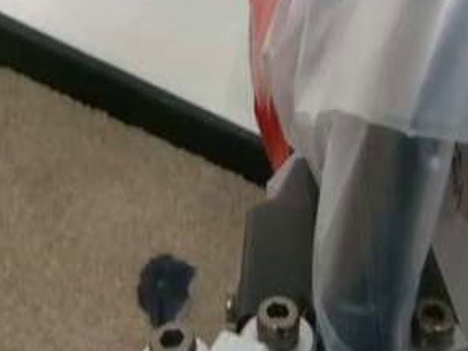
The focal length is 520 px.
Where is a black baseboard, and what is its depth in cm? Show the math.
Location: (7, 42)
Edges: (4, 67), (25, 24)
Apparent size = √((25 − 4)² + (67 − 24)²) = 48 px
True size ≈ 4.5 cm
Distance = focal length × true size / apparent size = 520 × 4.5 / 48 = 48.8 cm
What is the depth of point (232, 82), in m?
0.522
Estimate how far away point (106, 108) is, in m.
0.552
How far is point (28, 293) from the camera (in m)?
0.444
